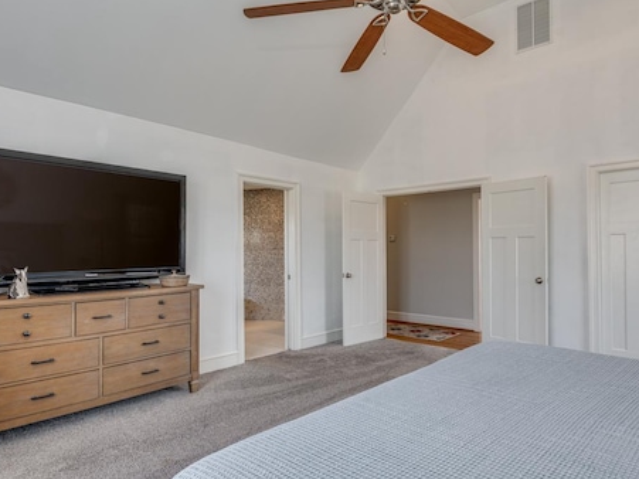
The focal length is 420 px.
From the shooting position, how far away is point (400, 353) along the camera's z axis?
4.76m

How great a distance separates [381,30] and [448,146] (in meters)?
2.46

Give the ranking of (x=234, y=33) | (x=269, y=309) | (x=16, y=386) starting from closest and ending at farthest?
(x=16, y=386) → (x=234, y=33) → (x=269, y=309)

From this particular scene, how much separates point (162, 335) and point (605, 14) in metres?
4.76

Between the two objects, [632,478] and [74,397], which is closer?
[632,478]

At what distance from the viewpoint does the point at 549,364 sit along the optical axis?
5.98 ft

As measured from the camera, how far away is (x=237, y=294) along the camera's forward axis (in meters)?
4.51

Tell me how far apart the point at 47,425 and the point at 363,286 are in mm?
3437

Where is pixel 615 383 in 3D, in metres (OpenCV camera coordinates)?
(1.17, 0.57, 1.55)

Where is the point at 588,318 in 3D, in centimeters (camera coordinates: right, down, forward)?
(251, 73, 370)

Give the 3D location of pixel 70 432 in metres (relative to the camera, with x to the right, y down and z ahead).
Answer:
(-1.61, 1.27, 2.87)

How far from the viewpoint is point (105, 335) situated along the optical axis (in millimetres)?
3081

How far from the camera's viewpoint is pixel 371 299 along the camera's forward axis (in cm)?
548

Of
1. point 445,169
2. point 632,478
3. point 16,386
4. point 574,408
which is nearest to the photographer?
point 632,478

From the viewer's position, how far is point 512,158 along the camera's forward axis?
4301mm

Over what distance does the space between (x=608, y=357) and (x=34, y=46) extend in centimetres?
394

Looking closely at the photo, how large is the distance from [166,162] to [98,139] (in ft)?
1.89

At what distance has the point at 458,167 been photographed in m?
4.75

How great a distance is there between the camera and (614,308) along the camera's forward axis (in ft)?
11.9

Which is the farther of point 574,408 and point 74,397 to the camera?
point 74,397

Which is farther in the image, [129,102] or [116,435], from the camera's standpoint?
[129,102]

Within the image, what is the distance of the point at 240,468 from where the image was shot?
101 centimetres

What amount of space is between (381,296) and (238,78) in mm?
3205
